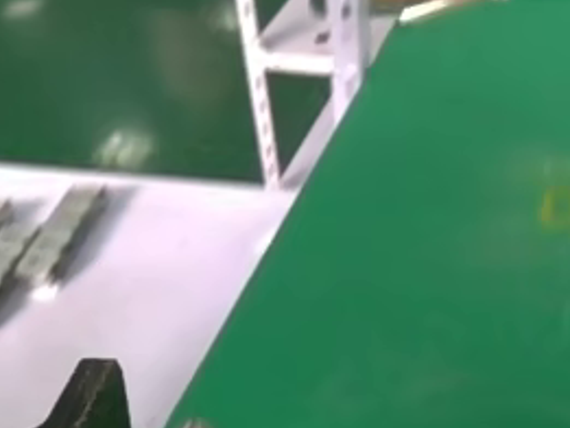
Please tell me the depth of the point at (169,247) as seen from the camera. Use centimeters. Somewhere near 77.4 centimeters.
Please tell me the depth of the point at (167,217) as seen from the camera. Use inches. 31.7 inches from the camera.
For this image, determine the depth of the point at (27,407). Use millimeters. I'd say 648 millimeters.
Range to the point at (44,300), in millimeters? The point at (44,300) sits about 739 millimeters away.
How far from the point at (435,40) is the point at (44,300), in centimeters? roughly 35.6 centimeters
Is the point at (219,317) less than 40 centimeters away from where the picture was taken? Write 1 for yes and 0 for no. 0
